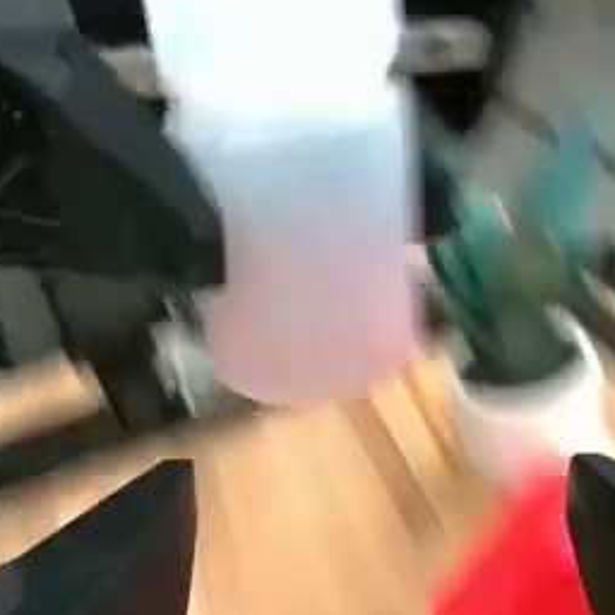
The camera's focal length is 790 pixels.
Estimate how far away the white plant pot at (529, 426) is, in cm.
50.6
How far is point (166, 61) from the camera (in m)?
0.097
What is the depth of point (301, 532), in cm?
54.5
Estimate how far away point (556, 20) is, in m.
4.181
